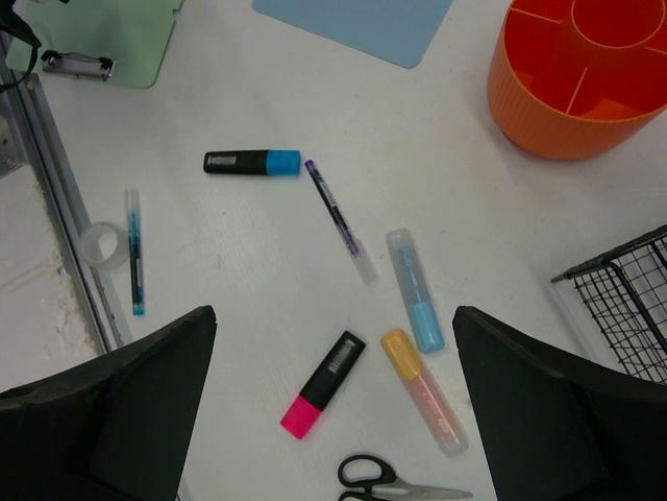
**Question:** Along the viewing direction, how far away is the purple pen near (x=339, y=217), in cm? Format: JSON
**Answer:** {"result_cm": 41.0}

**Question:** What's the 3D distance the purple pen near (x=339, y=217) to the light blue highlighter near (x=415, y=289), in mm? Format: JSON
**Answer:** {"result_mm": 103}

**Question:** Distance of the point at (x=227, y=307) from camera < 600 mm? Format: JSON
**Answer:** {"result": true}

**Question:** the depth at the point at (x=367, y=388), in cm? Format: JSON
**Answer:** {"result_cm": 37.9}

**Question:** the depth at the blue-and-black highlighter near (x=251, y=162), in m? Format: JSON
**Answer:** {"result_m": 0.424}

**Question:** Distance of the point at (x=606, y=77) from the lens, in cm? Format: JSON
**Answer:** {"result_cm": 31.8}

